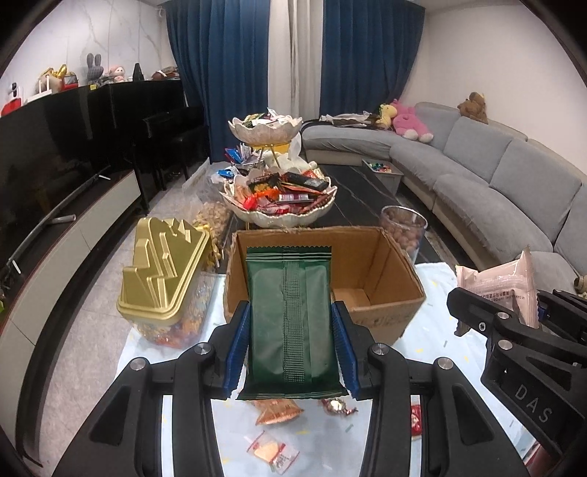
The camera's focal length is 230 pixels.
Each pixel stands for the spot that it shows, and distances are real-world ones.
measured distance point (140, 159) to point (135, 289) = 162.2 cm
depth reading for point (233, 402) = 26.4 cm
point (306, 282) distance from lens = 12.7 cm
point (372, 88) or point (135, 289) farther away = point (372, 88)
